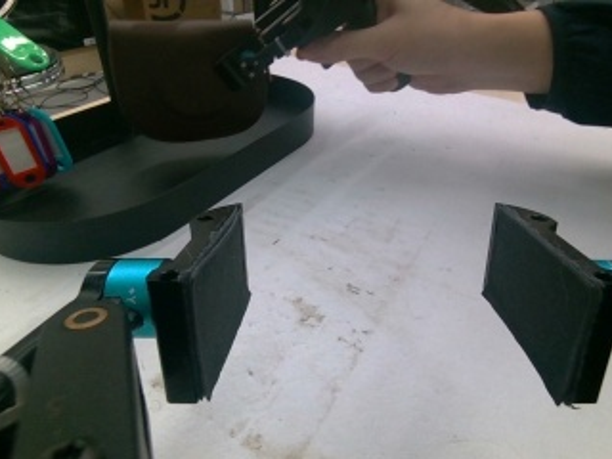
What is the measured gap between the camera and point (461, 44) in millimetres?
300

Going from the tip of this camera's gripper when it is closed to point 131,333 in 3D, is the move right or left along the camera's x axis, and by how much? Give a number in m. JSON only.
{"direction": "left", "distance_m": 0.044}

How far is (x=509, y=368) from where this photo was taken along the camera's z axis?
19.1cm

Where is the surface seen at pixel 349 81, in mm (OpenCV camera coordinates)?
(56, -191, 530)

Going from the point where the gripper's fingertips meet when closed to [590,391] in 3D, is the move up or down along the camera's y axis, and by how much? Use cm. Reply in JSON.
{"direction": "down", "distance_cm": 2.3}

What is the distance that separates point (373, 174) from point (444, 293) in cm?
13.6

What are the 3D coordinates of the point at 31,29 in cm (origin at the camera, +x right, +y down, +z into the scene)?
(-141.2, -103.3, 221.5)

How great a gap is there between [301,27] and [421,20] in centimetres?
9.0

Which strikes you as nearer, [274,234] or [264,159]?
[274,234]

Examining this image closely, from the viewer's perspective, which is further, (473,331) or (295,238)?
(295,238)

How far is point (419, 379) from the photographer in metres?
0.187

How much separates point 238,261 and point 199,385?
35mm

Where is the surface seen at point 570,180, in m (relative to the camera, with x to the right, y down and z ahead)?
(0.223, -0.041, 0.334)

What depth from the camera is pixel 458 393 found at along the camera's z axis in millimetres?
182

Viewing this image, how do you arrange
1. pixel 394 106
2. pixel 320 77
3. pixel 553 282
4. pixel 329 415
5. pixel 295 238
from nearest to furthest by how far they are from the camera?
1. pixel 553 282
2. pixel 329 415
3. pixel 295 238
4. pixel 394 106
5. pixel 320 77

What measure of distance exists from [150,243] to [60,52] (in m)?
2.585

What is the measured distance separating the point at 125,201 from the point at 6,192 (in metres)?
0.080

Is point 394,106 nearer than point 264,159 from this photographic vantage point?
No

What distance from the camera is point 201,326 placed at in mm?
79

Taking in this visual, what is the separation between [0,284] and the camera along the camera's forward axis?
238mm

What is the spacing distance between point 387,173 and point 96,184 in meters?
0.225

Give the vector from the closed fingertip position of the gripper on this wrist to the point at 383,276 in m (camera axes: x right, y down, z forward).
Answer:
(0.029, 0.020, 0.128)

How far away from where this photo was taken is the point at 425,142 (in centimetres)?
38.6

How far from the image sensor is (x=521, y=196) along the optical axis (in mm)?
315

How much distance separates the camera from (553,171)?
1.140ft

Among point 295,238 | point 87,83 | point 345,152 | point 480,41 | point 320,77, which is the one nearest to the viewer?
point 295,238

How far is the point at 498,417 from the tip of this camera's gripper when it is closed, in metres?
0.115
